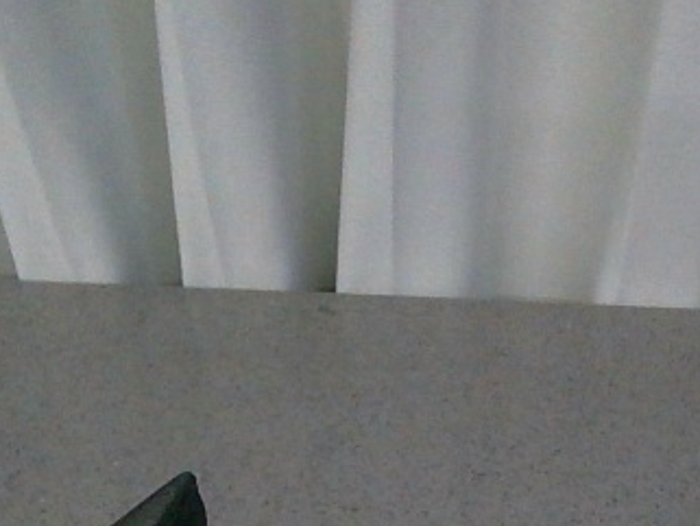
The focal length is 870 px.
Say whether the point at column 670, row 431 is located less than 40 inches from the camera that shot this. Write 1 for yes and 0 for no.
1

Estimate how far from the lens the point at column 262, row 374 is.
23.4 inches

What is the depth value of the point at column 626, row 524?
17.4 inches

